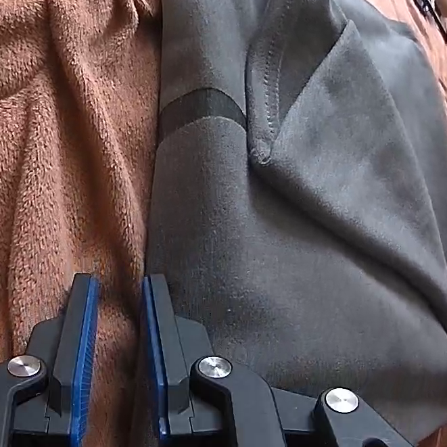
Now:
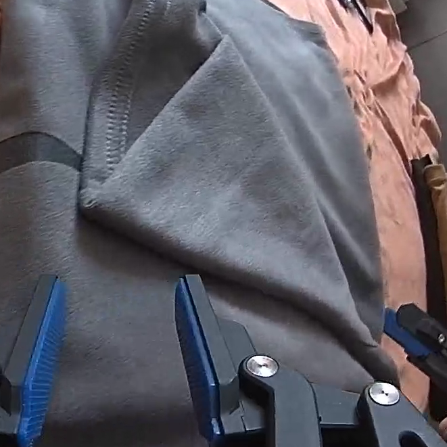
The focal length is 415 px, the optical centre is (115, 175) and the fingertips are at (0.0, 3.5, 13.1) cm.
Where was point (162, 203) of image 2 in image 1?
[316, 169]
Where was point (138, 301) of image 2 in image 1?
[299, 263]
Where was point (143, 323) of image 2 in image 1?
[303, 286]
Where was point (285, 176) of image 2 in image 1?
[402, 158]
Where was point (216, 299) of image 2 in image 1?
[356, 268]
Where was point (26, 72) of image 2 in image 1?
[192, 33]
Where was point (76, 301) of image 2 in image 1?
[251, 259]
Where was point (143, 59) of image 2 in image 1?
[289, 32]
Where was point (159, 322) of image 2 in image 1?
[315, 287]
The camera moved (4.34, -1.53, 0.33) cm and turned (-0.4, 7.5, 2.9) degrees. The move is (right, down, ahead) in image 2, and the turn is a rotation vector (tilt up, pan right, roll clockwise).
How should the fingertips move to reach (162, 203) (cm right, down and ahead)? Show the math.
Match in image 1: (316, 169)
Lens distortion: too large to triangulate
Depth by eye ≈ 16.1 cm
Right of the camera = (x − centre x) × depth / focal length = (162 − 115) × 16.1 / 415 = 1.8 cm
Down from the camera = (y − centre y) × depth / focal length = (203 − 175) × 16.1 / 415 = 1.1 cm
From the fingertips = (right, down, depth) − fingertips = (1.8, 1.1, 16.1) − (0.0, 3.5, 13.1) = (1.8, -2.4, 3.0) cm
Between the fingers? no
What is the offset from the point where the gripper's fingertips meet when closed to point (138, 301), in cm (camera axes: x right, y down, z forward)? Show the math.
Match in image 1: (299, 263)
Lens distortion: too large to triangulate
Depth by eye ≈ 14.3 cm
Right of the camera ≈ 0.9 cm
Down from the camera ≈ 4.5 cm
From the fingertips = (right, down, depth) − fingertips = (0.9, 4.5, 14.3) − (0.0, 3.5, 13.1) = (0.9, 1.0, 1.2) cm
Between the fingers? maybe
